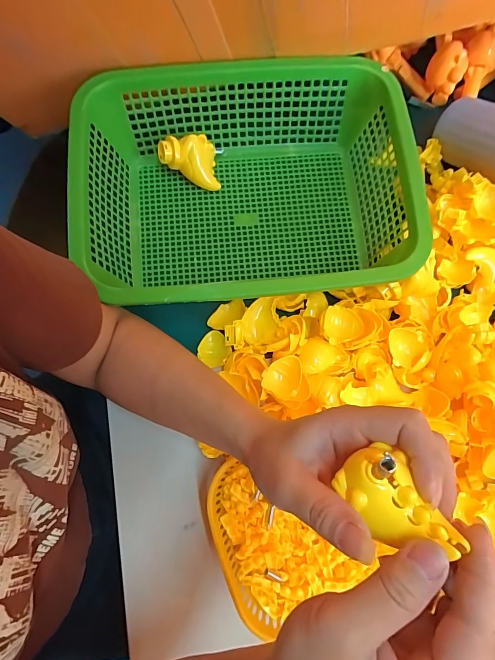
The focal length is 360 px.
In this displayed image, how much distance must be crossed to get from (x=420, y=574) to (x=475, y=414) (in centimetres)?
25.9

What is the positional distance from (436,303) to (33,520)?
44.6cm

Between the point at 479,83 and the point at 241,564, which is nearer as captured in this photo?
the point at 241,564

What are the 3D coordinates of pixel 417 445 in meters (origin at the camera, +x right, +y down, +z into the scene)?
(0.082, 0.056, 0.168)

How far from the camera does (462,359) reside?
0.355m

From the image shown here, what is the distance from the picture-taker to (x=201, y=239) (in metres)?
0.462

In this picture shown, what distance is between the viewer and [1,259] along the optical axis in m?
0.239

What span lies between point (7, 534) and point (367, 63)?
0.547 meters

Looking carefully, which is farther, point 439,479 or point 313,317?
point 313,317

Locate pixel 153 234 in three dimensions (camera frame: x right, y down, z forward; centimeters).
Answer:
(-11.4, -11.2, 46.3)

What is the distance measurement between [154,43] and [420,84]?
336mm

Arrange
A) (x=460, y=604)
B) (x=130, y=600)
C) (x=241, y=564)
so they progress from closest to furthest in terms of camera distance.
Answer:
(x=460, y=604) < (x=241, y=564) < (x=130, y=600)

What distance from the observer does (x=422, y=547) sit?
0.152m

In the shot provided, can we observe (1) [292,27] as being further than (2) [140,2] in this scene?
Yes

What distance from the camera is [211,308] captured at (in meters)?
0.427

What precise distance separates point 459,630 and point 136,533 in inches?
13.48

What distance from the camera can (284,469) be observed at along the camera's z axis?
19.5 centimetres

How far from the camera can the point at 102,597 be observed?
380mm

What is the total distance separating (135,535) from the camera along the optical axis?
0.384 m

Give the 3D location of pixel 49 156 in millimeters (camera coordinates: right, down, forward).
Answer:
(-450, -385, 881)

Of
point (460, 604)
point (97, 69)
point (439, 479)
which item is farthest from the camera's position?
point (97, 69)

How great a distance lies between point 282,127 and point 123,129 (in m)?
0.191

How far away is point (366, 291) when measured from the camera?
0.416m
